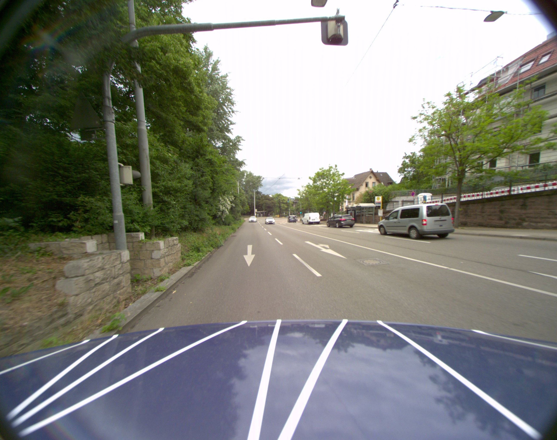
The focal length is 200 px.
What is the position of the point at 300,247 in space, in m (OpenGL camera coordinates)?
(1.12, -1.35, -10.59)

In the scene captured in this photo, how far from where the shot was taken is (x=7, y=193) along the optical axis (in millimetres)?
4398

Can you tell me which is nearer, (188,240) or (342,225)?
(188,240)

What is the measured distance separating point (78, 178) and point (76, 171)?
0.18 meters

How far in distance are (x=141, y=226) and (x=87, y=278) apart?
315cm

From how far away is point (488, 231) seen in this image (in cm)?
1214

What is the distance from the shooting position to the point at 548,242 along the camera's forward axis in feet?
25.3

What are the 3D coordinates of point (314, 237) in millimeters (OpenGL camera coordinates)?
(2720, -1137, -15048)

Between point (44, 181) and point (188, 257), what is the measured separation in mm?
4053

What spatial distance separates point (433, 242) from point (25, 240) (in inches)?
550

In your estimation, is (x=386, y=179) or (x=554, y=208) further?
(x=386, y=179)

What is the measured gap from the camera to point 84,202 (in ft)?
15.8

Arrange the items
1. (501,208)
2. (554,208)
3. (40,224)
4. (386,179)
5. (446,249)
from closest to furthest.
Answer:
(40,224)
(446,249)
(554,208)
(501,208)
(386,179)

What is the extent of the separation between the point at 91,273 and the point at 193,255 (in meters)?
4.58

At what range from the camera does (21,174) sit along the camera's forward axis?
156 inches

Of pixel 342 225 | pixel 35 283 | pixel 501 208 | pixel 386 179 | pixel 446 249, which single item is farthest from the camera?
pixel 386 179

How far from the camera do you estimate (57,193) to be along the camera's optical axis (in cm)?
446

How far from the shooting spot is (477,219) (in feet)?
45.8

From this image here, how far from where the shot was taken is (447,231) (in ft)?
29.5

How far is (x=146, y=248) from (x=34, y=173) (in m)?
2.61

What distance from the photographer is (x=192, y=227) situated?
1007 cm

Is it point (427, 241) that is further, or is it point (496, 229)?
point (496, 229)

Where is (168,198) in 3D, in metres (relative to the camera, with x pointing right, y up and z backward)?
(-4.23, 0.92, -7.45)
